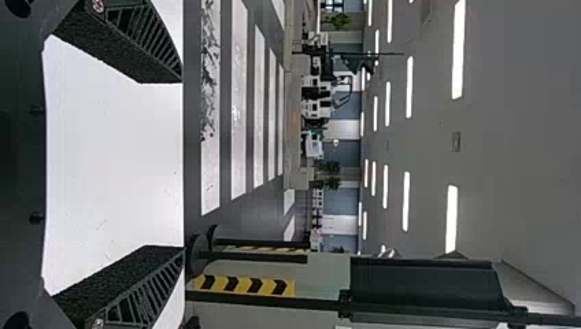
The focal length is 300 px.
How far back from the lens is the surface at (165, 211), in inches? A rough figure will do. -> 22 inches.
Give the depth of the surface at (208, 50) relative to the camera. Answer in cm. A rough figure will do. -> 254 centimeters.
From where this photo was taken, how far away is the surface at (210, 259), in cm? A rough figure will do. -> 255 centimeters.
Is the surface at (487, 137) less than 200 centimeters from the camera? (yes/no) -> No.
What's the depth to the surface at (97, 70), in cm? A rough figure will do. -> 38 centimeters.
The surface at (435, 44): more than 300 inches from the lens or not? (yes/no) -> No.
